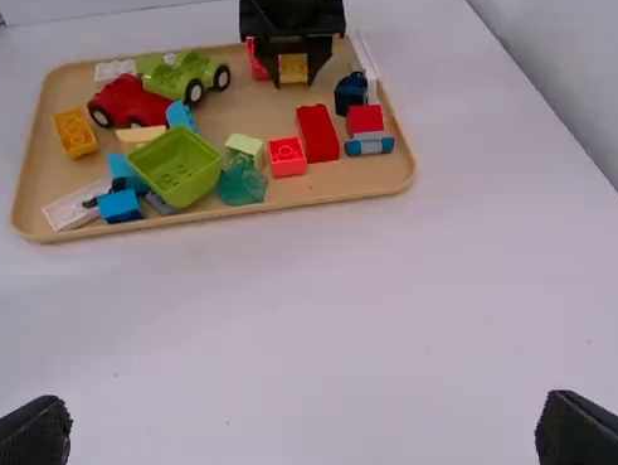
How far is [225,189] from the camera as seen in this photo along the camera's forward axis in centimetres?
45.7

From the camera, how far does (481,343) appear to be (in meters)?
0.379

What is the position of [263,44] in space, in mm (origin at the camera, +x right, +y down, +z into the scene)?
(-45, -185, 489)

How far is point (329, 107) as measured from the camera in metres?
0.545

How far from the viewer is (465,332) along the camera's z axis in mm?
385

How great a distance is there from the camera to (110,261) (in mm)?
425

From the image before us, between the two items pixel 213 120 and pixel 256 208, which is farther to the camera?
pixel 213 120

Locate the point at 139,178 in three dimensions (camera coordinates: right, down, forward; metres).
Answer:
(-0.152, -0.049, 0.442)

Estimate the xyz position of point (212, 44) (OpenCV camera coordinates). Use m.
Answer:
(-0.123, -0.239, 0.629)

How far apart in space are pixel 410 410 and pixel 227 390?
132mm

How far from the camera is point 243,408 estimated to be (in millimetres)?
348

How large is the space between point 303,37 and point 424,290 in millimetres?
269

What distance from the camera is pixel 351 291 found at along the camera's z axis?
406 mm

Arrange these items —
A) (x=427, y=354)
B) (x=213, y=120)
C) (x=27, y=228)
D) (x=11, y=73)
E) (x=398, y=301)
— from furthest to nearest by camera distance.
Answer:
(x=11, y=73) > (x=213, y=120) > (x=27, y=228) > (x=398, y=301) > (x=427, y=354)

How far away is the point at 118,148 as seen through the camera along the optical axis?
0.506 meters

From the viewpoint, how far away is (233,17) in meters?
0.670

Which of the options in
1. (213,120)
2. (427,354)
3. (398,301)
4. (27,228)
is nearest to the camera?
(427,354)

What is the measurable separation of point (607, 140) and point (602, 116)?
26 mm

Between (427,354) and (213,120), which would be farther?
(213,120)

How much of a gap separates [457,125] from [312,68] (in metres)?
0.166

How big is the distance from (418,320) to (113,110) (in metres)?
0.365

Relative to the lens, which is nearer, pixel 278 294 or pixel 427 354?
pixel 427 354

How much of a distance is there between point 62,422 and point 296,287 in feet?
1.045
